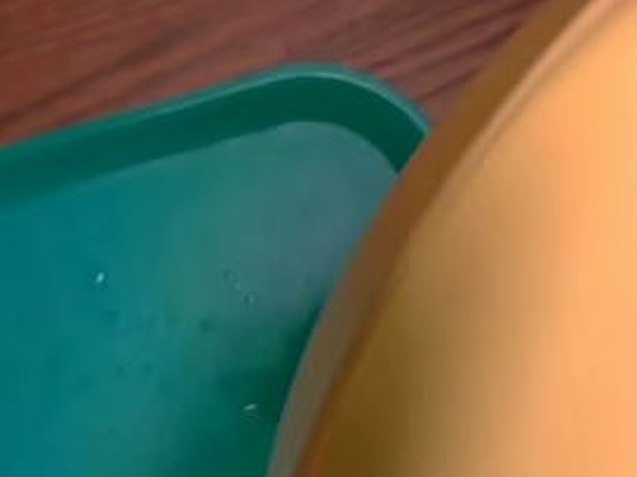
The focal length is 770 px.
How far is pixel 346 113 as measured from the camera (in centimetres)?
25.9

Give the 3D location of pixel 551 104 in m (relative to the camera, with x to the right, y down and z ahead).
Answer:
(0.028, -0.016, 0.095)

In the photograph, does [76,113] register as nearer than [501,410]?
No

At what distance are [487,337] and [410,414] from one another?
0.58 inches

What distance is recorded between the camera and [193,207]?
0.257 metres

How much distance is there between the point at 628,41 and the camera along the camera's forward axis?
0.315 ft

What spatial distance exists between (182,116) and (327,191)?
5.5cm

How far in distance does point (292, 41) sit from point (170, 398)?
0.129 m

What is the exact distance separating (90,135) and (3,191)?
0.119ft

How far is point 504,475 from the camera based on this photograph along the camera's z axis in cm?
11.0

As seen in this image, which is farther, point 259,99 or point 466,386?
point 259,99

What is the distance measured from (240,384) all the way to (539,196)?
168mm

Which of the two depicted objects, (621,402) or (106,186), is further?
(106,186)

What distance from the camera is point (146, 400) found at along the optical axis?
24.7cm

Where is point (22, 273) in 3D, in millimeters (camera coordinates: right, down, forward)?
(-100, 12, 251)

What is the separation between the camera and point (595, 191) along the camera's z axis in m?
0.100

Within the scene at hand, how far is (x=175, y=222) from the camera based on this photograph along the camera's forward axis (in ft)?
0.839

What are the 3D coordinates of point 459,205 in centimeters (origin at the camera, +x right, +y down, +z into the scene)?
(1.7, -0.4, 9.6)

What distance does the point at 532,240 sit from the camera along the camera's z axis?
0.327ft

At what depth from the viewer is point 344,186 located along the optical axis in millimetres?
259

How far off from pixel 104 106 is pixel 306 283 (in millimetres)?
93
